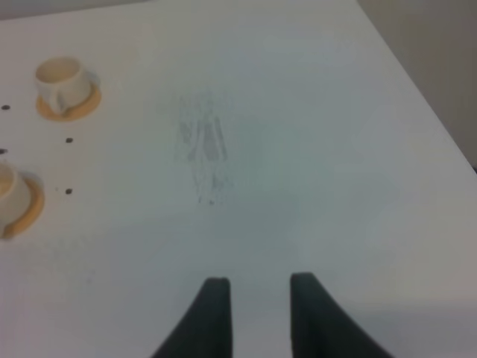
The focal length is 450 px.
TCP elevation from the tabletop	188 millimetres
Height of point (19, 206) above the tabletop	19 millimetres
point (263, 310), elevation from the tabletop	0 millimetres
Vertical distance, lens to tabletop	299 millimetres
